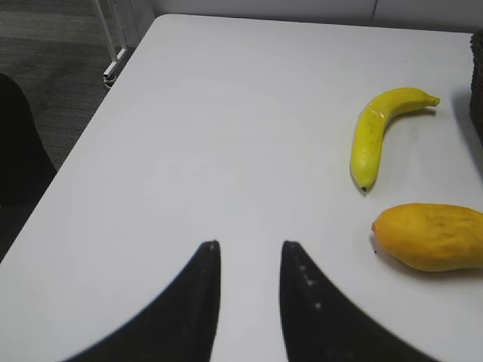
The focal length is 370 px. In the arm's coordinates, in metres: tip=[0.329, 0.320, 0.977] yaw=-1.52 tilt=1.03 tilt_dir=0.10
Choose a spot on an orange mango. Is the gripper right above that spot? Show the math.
Orange mango: at (431, 236)
Spot straight below the gripper: below the picture
Gap right in the picture ≈ 0.134 m
Gap up in the picture ≈ 0.094 m
Picture right, in the arm's axes = (cos(yaw), sin(yaw)) = (cos(-1.52), sin(-1.52)) = (0.051, -0.999)
Picture up, in the arm's axes = (-sin(yaw), cos(yaw)) = (0.999, 0.051)
Move = gap right × picture right + gap up × picture up = 0.134 × (0.051, -0.999) + 0.094 × (0.999, 0.051) = (0.101, -0.129) m
Target = tip + move = (0.329, 0.320) + (0.101, -0.129) = (0.430, 0.191) m
Distance to move = √(0.101² + (-0.129)²) = 0.164 m
Lined up (within 0.02 m)? 0.164 ≥ 0.02, so no
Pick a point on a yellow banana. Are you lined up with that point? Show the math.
Yellow banana: at (376, 131)
Spot straight below the gripper: below the picture
Gap right in the picture ≈ 0.126 m
Gap up in the picture ≈ 0.231 m
Picture right, in the arm's axes = (cos(yaw), sin(yaw)) = (cos(-1.52), sin(-1.52)) = (0.051, -0.999)
Picture up, in the arm's axes = (-sin(yaw), cos(yaw)) = (0.999, 0.051)
Move = gap right × picture right + gap up × picture up = 0.126 × (0.051, -0.999) + 0.231 × (0.999, 0.051) = (0.237, -0.114) m
Target = tip + move = (0.329, 0.320) + (0.237, -0.114) = (0.566, 0.206) m
Distance to move = √(0.237² + (-0.114)²) = 0.263 m
Lined up (within 0.02 m)? 0.263 ≥ 0.02, so no
